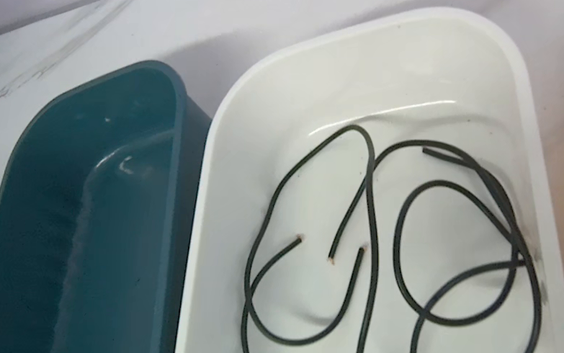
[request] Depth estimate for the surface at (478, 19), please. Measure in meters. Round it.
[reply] Maybe 0.21 m.
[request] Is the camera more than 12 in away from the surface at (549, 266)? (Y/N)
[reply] N.
